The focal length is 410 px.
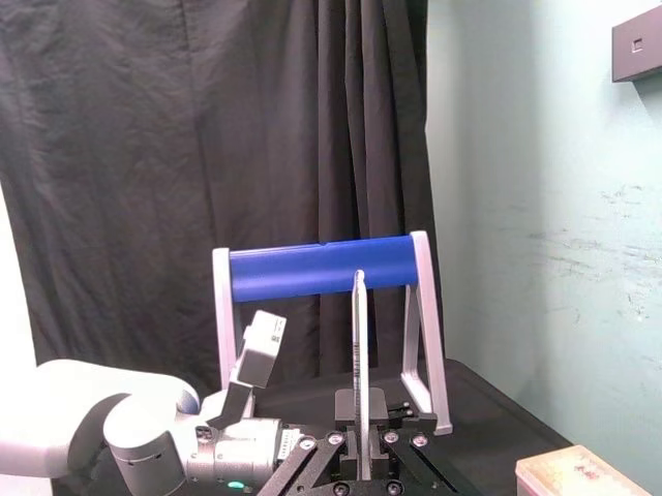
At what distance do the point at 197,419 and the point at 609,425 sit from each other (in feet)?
2.677

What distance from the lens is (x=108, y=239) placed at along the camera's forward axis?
4.153 ft

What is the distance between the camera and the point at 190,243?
1241mm

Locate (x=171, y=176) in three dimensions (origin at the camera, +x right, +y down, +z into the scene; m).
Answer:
(-0.494, -0.237, 1.223)

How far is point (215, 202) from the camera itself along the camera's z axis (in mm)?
1220

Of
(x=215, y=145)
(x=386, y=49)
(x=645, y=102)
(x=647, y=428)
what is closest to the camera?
(x=645, y=102)

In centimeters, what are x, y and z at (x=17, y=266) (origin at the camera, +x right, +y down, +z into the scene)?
(-102.7, 3.7, 130.2)

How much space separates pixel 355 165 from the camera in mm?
1013

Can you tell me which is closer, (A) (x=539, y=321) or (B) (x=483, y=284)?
(A) (x=539, y=321)

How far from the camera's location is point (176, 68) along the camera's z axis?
118.6 centimetres

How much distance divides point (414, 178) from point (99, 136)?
3.179 ft

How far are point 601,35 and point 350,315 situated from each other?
31.31 inches

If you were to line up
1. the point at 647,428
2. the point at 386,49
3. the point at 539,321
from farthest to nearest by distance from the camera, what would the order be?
the point at 539,321
the point at 386,49
the point at 647,428

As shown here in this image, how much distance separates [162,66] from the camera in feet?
3.901

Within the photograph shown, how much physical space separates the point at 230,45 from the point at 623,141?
1.008 m

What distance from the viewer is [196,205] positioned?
48.26 inches

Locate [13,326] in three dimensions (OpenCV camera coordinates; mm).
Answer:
(-1027, 229, 1290)

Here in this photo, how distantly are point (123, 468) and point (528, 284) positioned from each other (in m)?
0.915

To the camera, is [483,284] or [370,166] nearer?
[370,166]

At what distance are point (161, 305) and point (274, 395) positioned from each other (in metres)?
0.716

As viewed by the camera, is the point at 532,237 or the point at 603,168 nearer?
the point at 603,168

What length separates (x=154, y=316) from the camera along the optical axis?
1.280m

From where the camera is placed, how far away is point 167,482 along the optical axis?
1.113 ft
